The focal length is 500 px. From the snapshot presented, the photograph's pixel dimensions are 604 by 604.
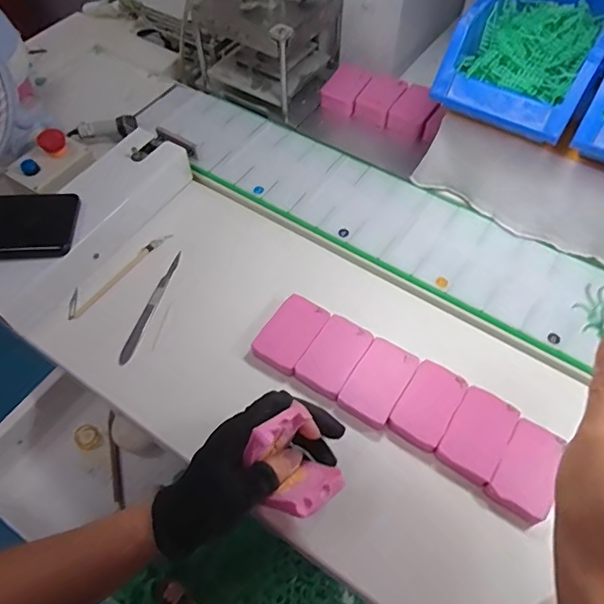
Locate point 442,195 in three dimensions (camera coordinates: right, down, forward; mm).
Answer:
(162, -123, 571)

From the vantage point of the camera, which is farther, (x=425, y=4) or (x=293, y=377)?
(x=425, y=4)

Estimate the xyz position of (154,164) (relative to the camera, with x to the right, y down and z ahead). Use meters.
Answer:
(-0.162, -0.150, 0.545)

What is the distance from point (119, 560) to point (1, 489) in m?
0.213

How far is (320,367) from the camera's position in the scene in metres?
0.443

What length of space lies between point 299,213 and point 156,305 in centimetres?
18.4

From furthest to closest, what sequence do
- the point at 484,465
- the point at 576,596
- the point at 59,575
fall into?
the point at 484,465 > the point at 59,575 > the point at 576,596

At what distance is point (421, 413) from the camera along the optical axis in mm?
419

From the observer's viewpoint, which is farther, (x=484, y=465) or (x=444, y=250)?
(x=444, y=250)

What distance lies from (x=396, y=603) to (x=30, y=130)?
0.614 m

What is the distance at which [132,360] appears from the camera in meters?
0.467

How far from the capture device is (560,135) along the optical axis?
0.428 meters

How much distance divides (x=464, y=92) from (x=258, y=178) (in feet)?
0.782

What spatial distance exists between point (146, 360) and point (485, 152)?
1.307 feet

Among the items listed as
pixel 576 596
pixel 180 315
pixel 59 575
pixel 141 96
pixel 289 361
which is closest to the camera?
pixel 576 596

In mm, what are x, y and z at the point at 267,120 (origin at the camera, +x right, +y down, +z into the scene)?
(-44, -232, 636)

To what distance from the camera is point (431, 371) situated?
437 mm

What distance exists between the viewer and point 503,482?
38.8cm

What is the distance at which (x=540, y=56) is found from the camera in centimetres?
45.4

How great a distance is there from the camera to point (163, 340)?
478 millimetres

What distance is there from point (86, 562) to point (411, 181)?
1.593 ft

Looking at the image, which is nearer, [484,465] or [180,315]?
[484,465]

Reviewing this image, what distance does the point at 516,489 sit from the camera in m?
0.384
